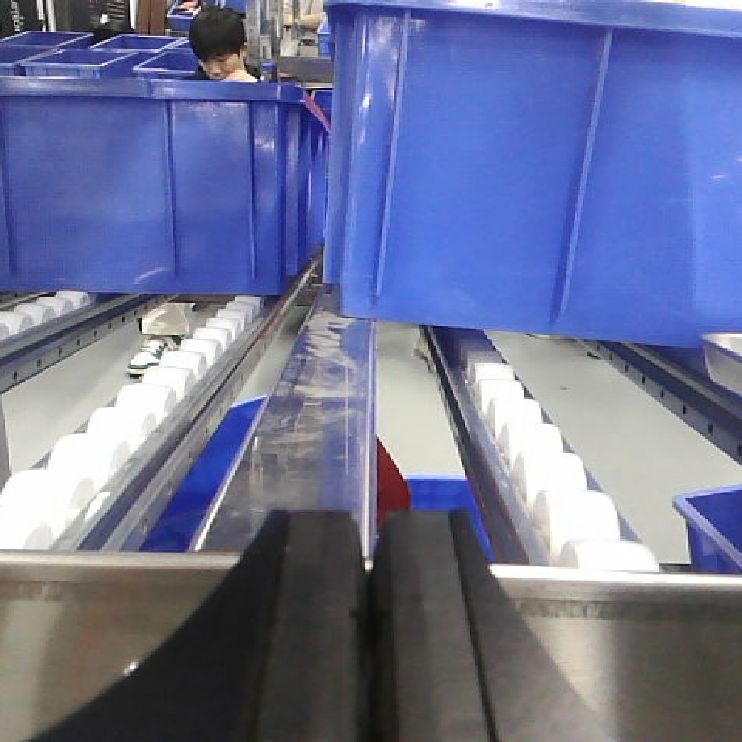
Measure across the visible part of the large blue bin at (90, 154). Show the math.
Actual size ≈ 16.9 cm
Edges: (88, 289), (92, 81)
Size in the image = sqrt((92 - 88)^2 + (289 - 81)^2) = 208 px
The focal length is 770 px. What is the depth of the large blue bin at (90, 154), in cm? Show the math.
Distance from the camera = focal length * actual size / size in the image = 770 * 16.9 / 208 = 62.6 cm
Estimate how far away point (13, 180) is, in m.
0.623
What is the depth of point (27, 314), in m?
0.577
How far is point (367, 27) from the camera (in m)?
0.376
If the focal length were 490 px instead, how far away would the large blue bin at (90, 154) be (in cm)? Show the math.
Distance from the camera = focal length * actual size / size in the image = 490 * 16.9 / 208 = 39.8 cm
